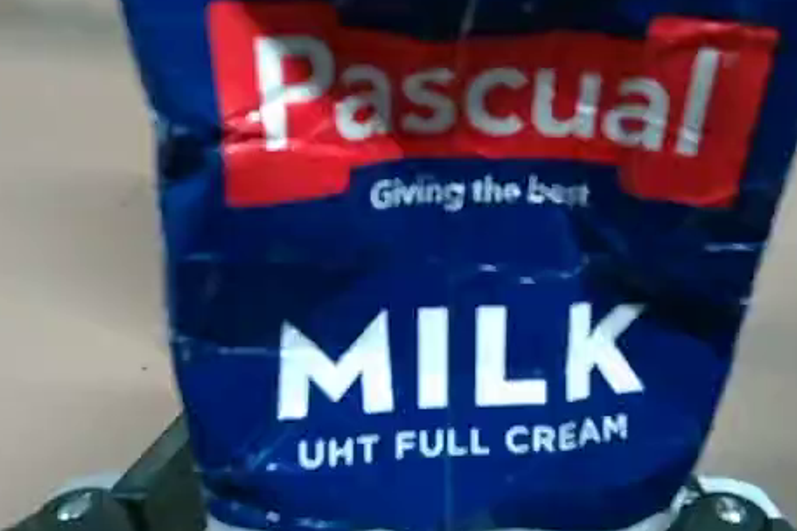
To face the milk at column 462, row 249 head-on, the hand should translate 0.9 cm right and 5.5 cm up.
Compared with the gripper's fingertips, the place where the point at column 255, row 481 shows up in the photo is lower.
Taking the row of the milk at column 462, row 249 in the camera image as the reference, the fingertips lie below it.
